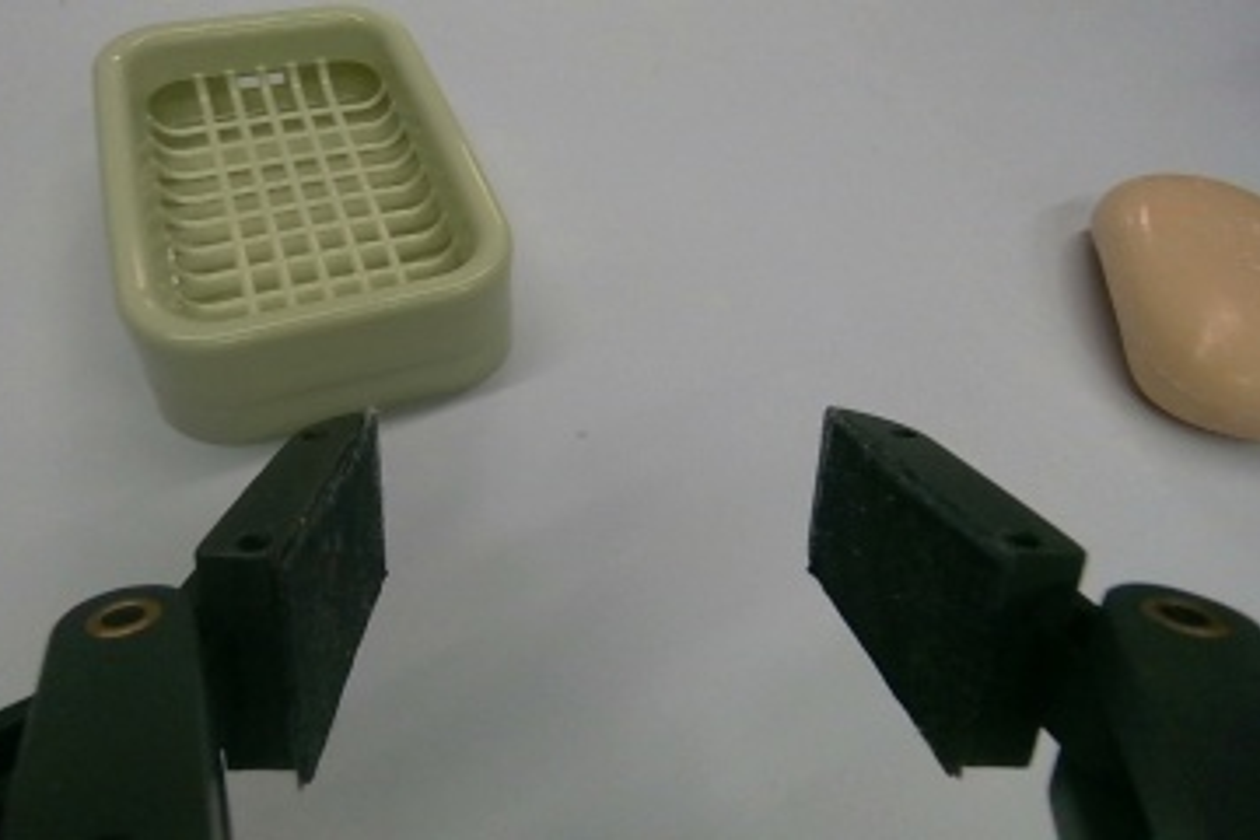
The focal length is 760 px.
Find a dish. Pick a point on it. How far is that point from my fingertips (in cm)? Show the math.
Where the fingertips would meet: pixel (586, 470), depth ≈ 11.4 cm
Dish: pixel (306, 211), depth ≈ 19.4 cm
Ahead = object depth - fingertip depth = 19.4 - 11.4 = 8.0 cm
Right of the fingertips ≈ -6.5 cm
Down from the fingertips ≈ -6.1 cm
Distance = sqrt(ahead^2 + right^2 + down^2) = sqrt(8.0^2 + (-6.5)^2 + (-6.1)^2) = 12.0 cm
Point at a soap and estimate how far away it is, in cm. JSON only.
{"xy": [1198, 299], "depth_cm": 19.5}
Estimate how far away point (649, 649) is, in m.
0.15
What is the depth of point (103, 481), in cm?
16.6
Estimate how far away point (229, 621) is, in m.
0.07
